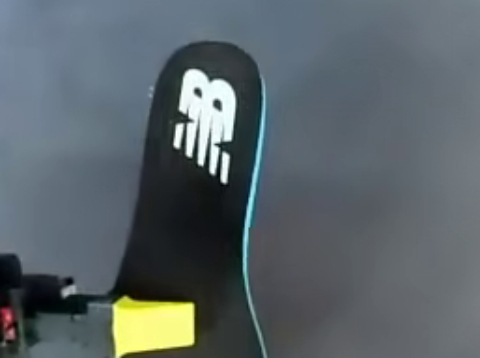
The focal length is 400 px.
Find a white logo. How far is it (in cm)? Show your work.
Position in the image: (208, 101)
Opposite edges: (182, 123), (232, 129)
Span in the image = sqrt((232 - 182)^2 + (129 - 123)^2) = 50 px
Actual span: about 2.5 cm
Distance from the camera = focal length * actual span / span in the image = 400 * 2.5 / 50 = 20.0 cm
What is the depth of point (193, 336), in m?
0.192
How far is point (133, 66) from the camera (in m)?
0.455
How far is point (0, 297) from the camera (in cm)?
18.8
